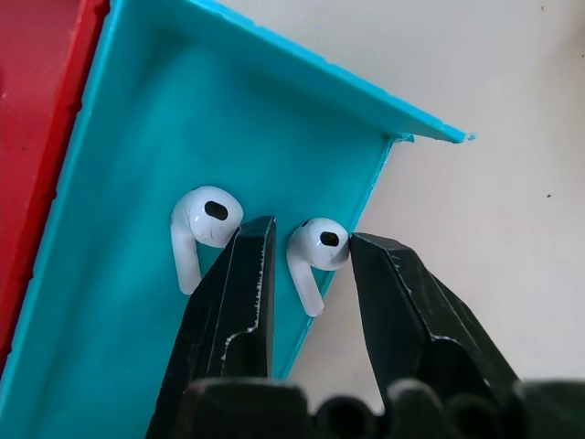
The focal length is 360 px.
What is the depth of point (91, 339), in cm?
10.7
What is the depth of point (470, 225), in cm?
12.9
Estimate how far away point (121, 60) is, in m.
0.07
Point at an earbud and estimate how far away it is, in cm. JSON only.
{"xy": [207, 215], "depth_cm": 9.2}
